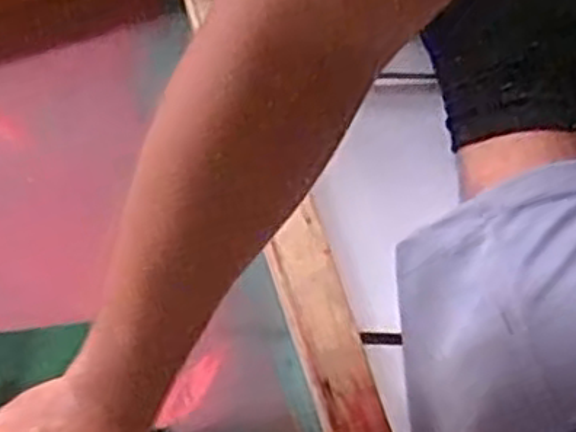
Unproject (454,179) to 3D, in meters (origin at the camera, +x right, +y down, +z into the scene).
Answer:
(0.113, -0.024, 0.644)

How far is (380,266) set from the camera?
0.640 meters

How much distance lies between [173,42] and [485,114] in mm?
223

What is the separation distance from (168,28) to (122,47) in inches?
1.40

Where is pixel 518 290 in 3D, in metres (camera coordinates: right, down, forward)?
(0.139, 0.047, 0.574)

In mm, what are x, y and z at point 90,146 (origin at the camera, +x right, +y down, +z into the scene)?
(-144, -52, 643)

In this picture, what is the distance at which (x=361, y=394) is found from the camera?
0.581m

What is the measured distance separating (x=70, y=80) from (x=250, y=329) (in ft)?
0.734

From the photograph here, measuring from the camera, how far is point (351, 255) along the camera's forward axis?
2.114 feet

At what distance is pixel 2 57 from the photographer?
0.627 meters

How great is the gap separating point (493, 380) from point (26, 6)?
1.317ft

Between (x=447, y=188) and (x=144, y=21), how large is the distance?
9.68 inches

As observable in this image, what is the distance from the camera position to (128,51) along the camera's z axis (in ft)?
2.132

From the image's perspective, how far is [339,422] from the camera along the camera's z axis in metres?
0.576

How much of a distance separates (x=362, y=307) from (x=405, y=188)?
0.088 m

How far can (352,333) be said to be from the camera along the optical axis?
1.957ft

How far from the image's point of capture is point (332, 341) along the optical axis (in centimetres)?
59.1

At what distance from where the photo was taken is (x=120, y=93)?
2.129ft
